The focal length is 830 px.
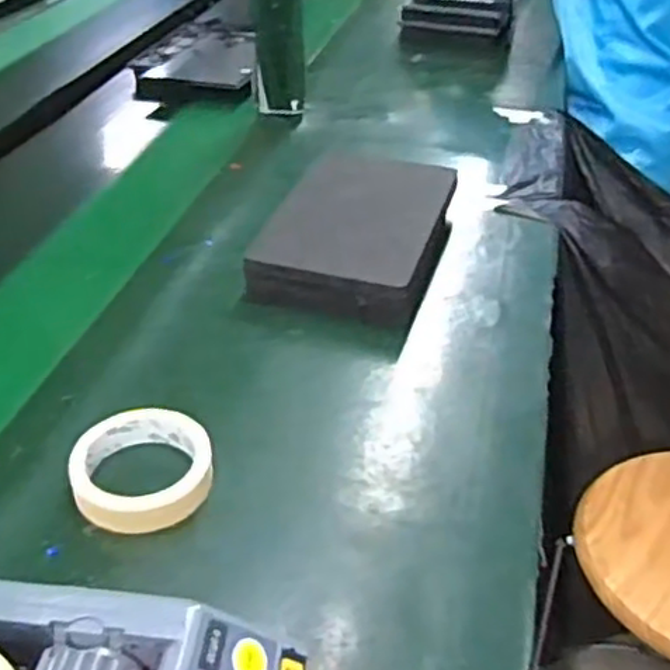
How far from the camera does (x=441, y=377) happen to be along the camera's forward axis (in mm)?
689

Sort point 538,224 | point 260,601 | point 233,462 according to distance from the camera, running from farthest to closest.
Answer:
point 538,224, point 233,462, point 260,601

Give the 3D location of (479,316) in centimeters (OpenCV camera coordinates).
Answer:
(12.6, -1.7, 74.8)

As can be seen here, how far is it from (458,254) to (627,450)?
38.6 centimetres

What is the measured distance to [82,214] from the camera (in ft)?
3.08

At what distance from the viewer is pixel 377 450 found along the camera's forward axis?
0.63m

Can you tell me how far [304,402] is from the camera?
66.9 centimetres

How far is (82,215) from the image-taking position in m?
0.94

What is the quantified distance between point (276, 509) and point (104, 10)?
5.020ft

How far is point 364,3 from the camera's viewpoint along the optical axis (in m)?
1.64

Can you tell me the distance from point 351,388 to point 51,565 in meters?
0.27

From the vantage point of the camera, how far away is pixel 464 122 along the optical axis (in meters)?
1.12

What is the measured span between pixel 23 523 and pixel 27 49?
1340 millimetres

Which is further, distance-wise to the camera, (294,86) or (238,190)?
(294,86)

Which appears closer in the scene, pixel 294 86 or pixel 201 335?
pixel 201 335

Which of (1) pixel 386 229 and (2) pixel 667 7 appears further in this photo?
(2) pixel 667 7

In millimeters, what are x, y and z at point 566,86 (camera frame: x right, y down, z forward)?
(375, -406, 1374)

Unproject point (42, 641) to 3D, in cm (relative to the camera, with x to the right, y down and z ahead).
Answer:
(-12.0, 12.6, 33.6)

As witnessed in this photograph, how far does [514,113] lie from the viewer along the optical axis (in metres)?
1.13

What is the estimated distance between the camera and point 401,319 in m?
0.73

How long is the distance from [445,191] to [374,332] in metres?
0.21

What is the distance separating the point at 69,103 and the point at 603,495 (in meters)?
0.91

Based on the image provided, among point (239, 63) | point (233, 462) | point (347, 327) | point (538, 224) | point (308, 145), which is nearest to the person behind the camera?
point (233, 462)
